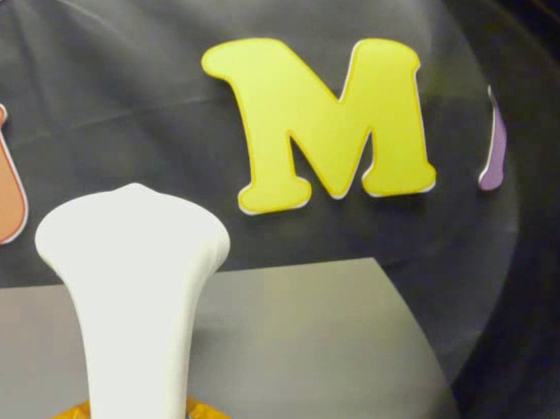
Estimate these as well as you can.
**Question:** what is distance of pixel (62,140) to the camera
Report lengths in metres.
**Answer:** 0.420 m

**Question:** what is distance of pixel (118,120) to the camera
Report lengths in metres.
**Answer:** 0.435 m

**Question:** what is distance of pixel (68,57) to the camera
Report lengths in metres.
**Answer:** 0.379 m

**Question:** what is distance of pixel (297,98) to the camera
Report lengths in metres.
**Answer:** 0.465 m

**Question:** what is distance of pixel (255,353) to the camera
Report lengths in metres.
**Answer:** 0.238 m

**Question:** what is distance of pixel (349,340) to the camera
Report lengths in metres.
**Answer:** 0.255 m

